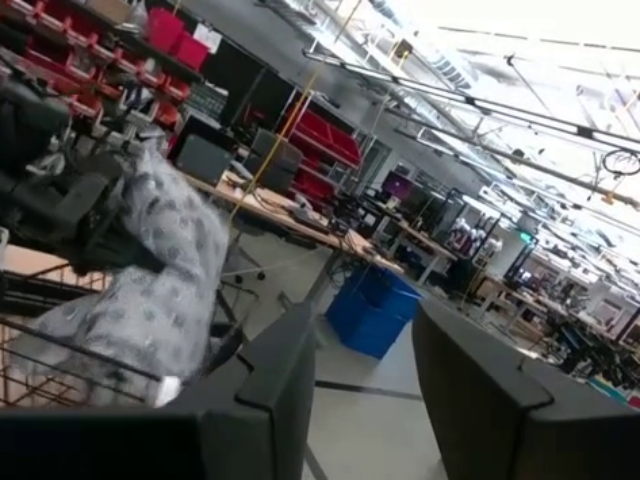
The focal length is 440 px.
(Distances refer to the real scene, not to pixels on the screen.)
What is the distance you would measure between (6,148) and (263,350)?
0.407m

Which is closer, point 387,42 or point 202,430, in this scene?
point 202,430

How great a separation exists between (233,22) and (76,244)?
4.873m

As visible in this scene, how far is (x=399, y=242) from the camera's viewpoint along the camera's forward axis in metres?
4.851

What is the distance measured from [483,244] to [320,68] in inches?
108.17

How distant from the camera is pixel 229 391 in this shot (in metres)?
0.063

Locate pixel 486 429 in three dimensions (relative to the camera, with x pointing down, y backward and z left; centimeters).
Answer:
(3.0, -6.8, -2.6)

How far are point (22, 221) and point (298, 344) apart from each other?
15.20 inches

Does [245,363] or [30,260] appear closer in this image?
[245,363]

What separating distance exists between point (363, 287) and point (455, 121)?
10.120ft

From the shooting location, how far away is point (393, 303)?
2.913 meters

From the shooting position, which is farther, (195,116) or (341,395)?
(341,395)

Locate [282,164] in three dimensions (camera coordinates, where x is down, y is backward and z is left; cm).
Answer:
(-51.2, -298.0, 25.8)

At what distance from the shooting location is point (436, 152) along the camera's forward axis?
538.6 cm

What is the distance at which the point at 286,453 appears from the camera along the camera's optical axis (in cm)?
6.9

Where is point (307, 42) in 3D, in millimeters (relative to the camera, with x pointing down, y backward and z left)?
(-2211, -4914, 138)

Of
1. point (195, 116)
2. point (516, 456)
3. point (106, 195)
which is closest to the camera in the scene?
point (516, 456)

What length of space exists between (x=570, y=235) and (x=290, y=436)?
569.4 centimetres

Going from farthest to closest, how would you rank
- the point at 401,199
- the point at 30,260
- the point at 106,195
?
the point at 401,199, the point at 30,260, the point at 106,195

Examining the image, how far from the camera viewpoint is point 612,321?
172.20 inches

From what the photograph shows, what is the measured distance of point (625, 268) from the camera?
4667 millimetres

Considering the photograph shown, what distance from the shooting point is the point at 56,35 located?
174.7 centimetres

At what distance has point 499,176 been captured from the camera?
5.339m
